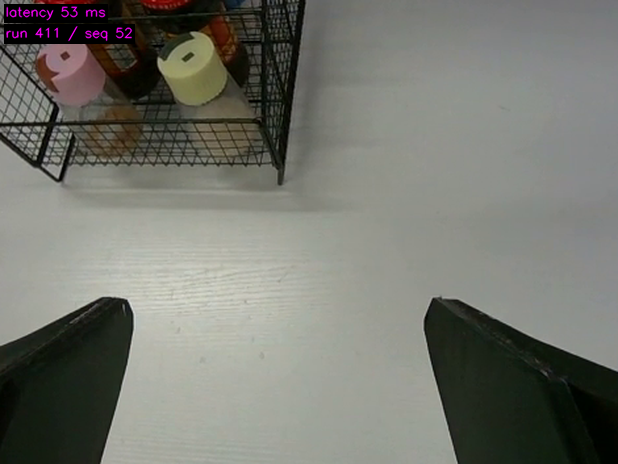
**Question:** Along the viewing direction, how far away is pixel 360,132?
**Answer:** about 51.1 cm

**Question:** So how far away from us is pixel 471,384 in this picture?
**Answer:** about 11.7 cm

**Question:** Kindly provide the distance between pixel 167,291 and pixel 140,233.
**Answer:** about 7.0 cm

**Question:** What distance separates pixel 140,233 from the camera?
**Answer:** about 50.3 cm

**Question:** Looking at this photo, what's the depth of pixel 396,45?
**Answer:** about 54.5 cm

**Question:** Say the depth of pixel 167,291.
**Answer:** about 47.5 cm

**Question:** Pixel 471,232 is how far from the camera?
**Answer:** about 45.9 cm

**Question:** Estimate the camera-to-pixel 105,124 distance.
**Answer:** about 45.4 cm

